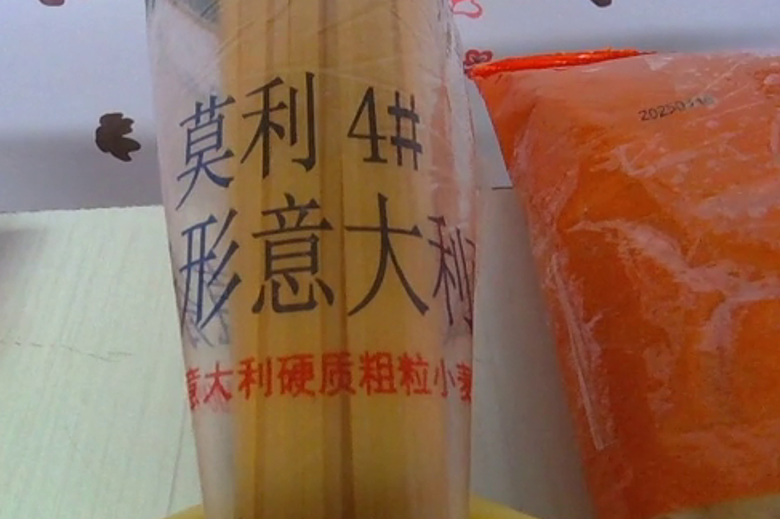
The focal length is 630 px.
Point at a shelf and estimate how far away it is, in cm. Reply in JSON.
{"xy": [53, 370], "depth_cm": 16.8}
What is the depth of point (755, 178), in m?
0.127
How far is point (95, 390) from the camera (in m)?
0.163
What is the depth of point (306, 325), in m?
0.057
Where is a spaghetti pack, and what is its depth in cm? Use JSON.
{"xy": [316, 209], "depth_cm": 5.9}
